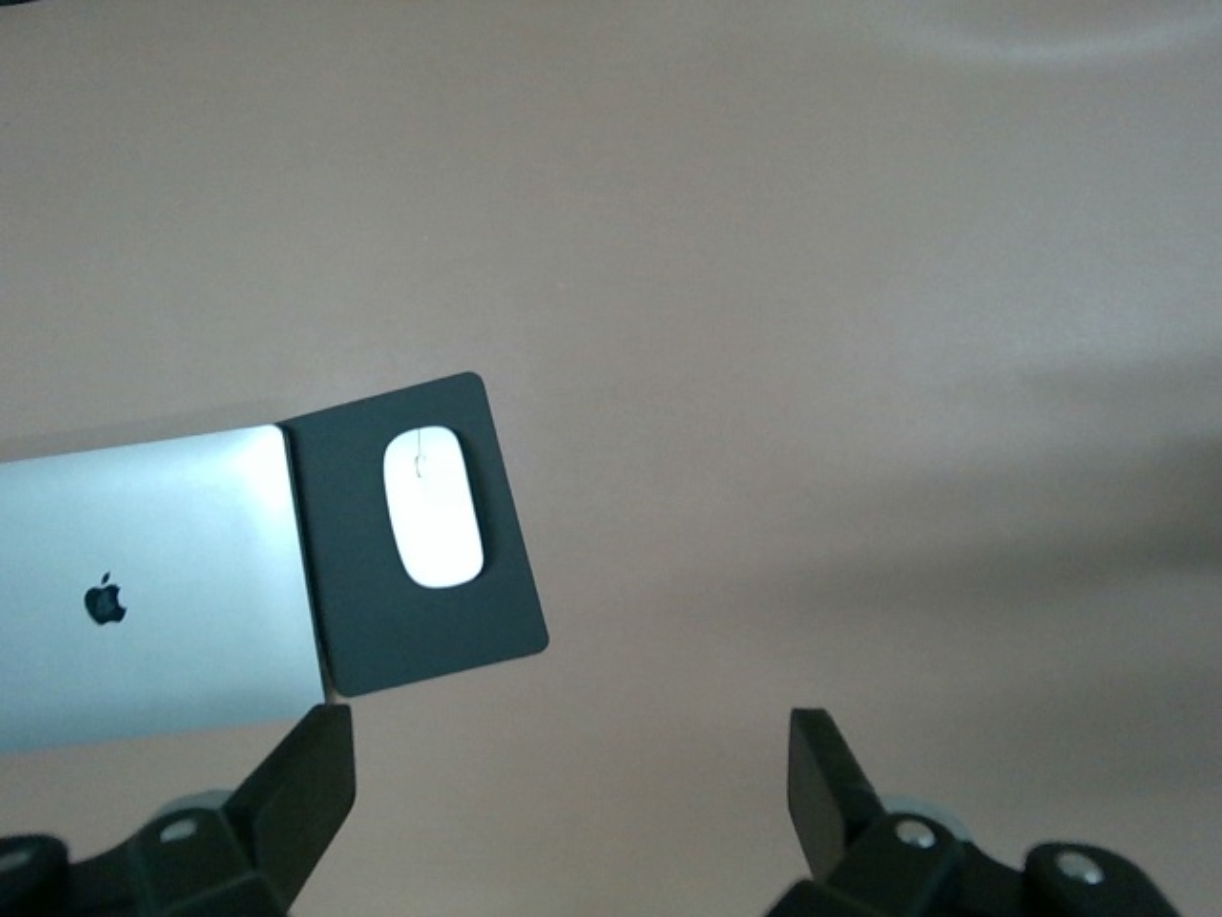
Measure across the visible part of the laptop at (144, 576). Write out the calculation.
Physical size: about 21.0 cm
Endpoints: (128, 446), (164, 733)
Size in the image = sqrt((164 - 128)^2 + (733 - 446)^2) = 289 px
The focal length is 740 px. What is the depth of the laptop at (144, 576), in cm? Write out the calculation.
Distance = focal length * physical size / size in the image = 740 * 21.0 / 289 = 53.8 cm
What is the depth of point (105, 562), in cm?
53.2
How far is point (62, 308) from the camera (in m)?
0.535
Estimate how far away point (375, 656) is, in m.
0.534
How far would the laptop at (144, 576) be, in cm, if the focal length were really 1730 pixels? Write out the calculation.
Distance = focal length * physical size / size in the image = 1730 * 21.0 / 289 = 125.7 cm
